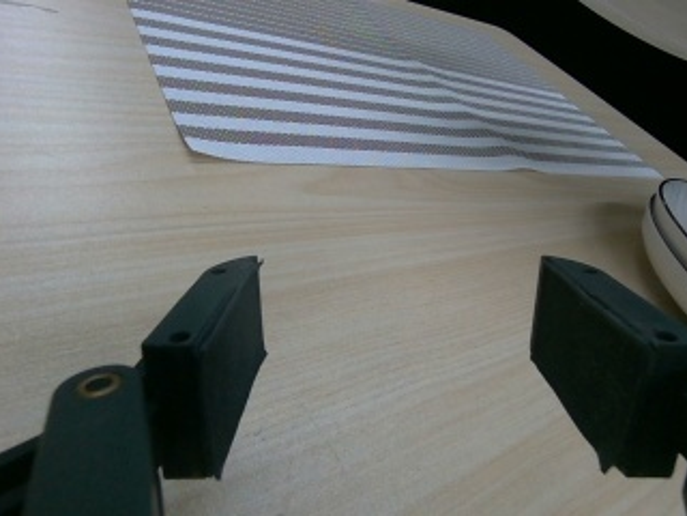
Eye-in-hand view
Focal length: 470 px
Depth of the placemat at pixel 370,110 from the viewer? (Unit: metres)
0.297 metres

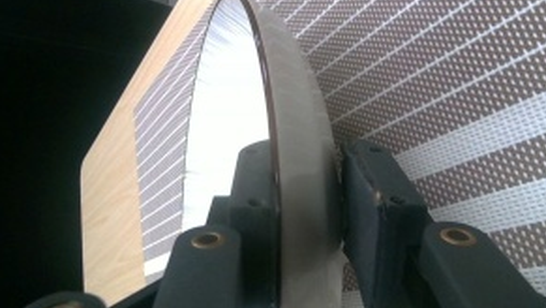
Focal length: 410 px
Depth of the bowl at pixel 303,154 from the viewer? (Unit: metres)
0.089 metres

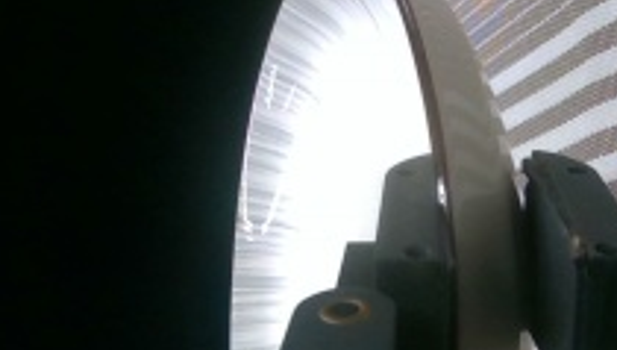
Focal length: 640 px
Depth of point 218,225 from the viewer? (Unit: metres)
1.450 metres

